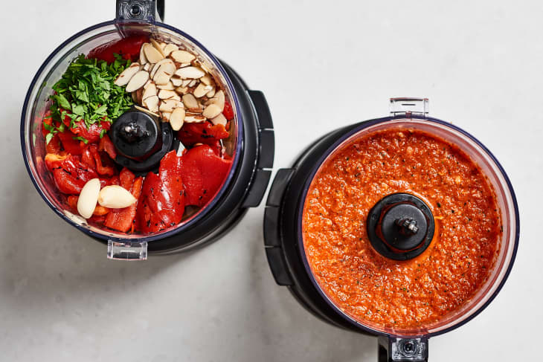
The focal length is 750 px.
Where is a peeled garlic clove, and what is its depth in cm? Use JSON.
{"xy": [88, 198], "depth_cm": 55.0}
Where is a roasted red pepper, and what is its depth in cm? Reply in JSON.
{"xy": [162, 196], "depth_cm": 55.2}
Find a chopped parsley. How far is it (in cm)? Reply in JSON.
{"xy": [88, 94], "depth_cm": 55.8}
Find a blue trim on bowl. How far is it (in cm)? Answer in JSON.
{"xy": [321, 162], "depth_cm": 52.9}
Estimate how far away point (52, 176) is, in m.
0.567
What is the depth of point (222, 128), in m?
0.559
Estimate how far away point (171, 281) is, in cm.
66.7
